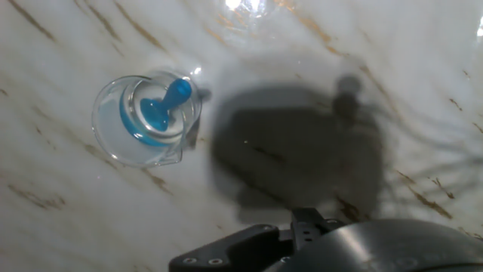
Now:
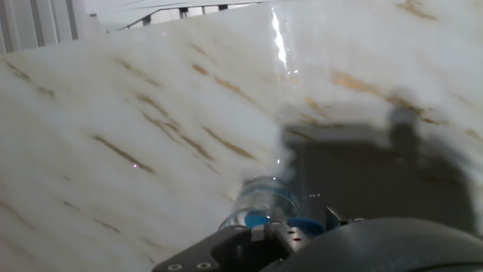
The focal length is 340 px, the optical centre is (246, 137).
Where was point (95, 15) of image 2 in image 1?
out of view
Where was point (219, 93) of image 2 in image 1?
out of view
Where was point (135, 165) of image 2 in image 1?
[32, 26]
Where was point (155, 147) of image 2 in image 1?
[58, 11]
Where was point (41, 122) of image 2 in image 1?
out of view
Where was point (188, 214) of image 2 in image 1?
[83, 92]
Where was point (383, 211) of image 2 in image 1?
[273, 125]
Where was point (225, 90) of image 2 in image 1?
out of view
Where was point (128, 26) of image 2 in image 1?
out of view
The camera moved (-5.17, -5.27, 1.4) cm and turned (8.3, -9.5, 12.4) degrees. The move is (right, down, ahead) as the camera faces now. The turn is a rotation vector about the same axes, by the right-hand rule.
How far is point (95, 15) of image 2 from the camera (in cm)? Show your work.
Same point in image 1: out of view, so can't triangulate
Depth ≈ 39.7 cm
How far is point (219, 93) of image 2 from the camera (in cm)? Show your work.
Same point in image 1: out of view, so can't triangulate
Depth ≈ 39.2 cm
